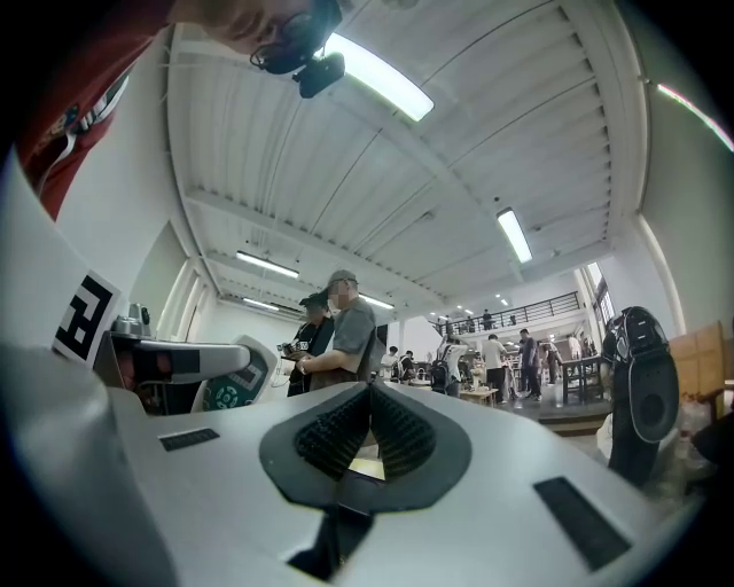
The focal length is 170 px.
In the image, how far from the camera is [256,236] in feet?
8.056

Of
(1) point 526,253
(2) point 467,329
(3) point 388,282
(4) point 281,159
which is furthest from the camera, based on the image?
(2) point 467,329

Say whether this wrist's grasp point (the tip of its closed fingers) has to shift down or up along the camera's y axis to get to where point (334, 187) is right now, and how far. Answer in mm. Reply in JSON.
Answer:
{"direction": "up", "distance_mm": 1293}

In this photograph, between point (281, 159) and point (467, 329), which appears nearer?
point (281, 159)

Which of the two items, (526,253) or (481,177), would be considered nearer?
(481,177)

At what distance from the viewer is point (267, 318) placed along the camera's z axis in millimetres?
4697

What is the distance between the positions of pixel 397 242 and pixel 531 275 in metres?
2.808

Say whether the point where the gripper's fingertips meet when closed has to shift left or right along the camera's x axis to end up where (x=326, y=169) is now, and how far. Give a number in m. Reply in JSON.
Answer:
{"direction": "left", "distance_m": 0.464}

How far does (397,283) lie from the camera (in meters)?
3.473

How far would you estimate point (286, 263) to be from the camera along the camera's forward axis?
3.137m

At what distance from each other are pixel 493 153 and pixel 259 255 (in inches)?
149.90

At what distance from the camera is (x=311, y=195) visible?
1.899 m

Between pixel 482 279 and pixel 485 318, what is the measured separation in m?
1.253

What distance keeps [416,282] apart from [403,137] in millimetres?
2696

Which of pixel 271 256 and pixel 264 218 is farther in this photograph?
pixel 271 256

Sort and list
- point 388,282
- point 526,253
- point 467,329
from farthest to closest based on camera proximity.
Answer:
point 467,329, point 388,282, point 526,253

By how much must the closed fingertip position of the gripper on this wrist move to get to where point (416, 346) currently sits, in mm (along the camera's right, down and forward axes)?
(1201, 1296, 4124)

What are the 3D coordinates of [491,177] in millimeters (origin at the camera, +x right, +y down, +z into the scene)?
(1364, -1315, 1492)

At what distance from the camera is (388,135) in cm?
128.4

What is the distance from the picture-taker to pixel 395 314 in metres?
4.359

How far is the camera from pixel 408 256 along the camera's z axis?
2.847m

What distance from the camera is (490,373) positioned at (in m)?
3.016

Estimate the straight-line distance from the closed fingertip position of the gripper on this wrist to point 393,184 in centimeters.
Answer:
209.9

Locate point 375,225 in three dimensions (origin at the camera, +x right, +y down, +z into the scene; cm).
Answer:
(7.8, -94.9, 229.8)

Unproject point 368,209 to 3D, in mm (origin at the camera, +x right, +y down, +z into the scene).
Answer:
(-16, -1075, 2068)

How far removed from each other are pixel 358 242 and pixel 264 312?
390.2cm

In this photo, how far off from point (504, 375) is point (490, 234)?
282.9 cm
